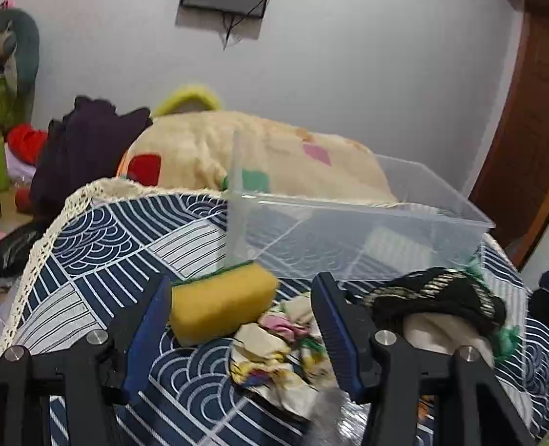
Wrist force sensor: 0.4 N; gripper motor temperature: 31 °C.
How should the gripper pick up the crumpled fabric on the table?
Pinch a raised fold gently.
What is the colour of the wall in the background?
The wall in the background is grey.
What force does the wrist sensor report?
0.4 N.
How distant is the spot at x=220, y=308 from the spot at x=275, y=349? [millimetres] Roughly is fine.
42mm
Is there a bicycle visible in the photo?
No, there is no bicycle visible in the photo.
How far away does pixel x=138, y=72 sit from the point where this was shot? [millimetres] Roughly is fine.
1225mm
